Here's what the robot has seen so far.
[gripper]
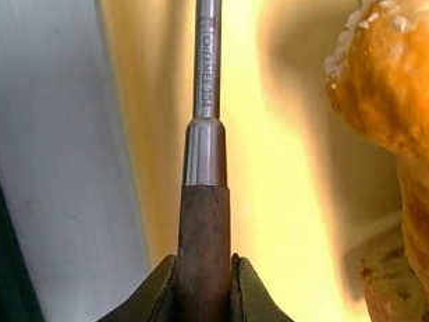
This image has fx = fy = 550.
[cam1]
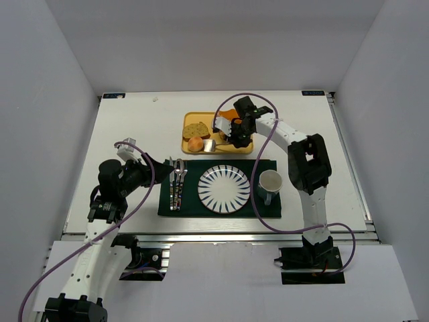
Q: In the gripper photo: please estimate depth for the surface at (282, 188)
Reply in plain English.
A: Along the camera's viewing axis, the surface at (282, 188) is 18.3 cm out.
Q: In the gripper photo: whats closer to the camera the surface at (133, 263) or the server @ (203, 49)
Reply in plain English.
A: The surface at (133, 263) and the server @ (203, 49) differ in depth, and the closer of them is the server @ (203, 49).
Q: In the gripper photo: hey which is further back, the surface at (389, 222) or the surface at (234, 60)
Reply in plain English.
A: Of the surface at (389, 222) and the surface at (234, 60), the more distant from the viewpoint is the surface at (389, 222).
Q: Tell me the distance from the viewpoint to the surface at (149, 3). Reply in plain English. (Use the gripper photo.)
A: Along the camera's viewing axis, the surface at (149, 3) is 15.8 cm out.
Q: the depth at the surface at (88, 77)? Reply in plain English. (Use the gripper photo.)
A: The picture puts the surface at (88, 77) at a depth of 16.5 cm.
